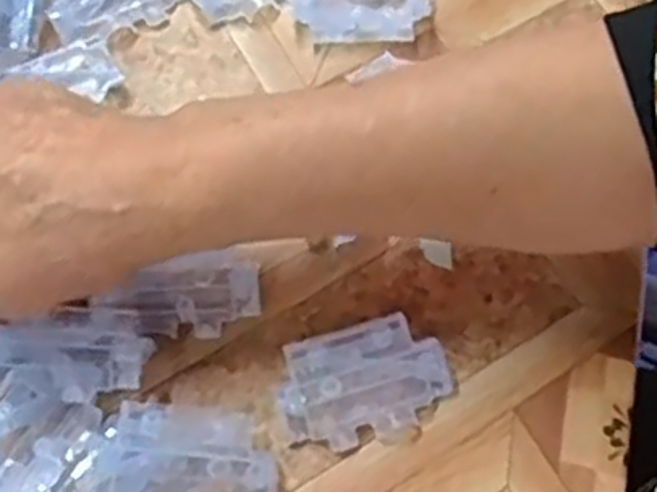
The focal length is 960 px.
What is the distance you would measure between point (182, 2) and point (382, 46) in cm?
10.6

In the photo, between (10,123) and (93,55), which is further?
(93,55)

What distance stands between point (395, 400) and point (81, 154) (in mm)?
152

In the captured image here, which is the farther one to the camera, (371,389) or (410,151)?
(371,389)

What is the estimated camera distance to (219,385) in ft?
1.264

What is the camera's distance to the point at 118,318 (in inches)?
14.95

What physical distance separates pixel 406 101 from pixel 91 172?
0.113 metres

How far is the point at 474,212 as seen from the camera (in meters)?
0.342

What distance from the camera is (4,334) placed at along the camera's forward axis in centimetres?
37.2

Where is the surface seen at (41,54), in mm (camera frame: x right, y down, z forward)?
(-136, -91, 454)

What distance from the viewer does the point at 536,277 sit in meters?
0.411

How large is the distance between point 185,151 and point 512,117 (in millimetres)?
114

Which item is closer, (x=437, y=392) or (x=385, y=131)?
(x=385, y=131)

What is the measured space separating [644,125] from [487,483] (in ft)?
0.484

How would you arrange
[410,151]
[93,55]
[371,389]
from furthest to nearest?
[93,55] → [371,389] → [410,151]

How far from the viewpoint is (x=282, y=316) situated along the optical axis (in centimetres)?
39.8

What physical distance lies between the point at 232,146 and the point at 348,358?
10.2 centimetres

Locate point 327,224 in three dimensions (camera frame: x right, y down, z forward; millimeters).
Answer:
(0, -8, 339)

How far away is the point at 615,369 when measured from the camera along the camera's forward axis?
15.36 inches

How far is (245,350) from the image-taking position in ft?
1.296

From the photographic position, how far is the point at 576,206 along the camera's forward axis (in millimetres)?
339

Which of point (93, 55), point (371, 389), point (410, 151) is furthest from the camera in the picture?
point (93, 55)

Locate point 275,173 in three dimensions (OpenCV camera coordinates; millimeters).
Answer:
(-18, -25, 328)
